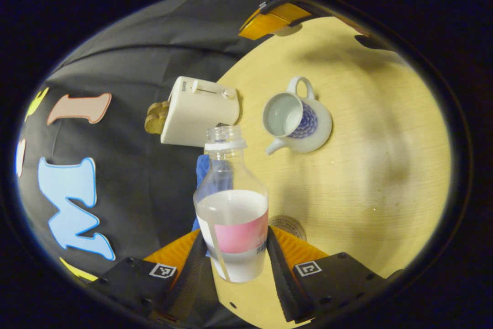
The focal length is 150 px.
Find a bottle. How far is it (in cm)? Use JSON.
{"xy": [230, 195], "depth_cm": 9.2}
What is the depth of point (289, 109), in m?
0.172
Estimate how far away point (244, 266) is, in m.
0.101
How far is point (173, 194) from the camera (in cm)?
42.4
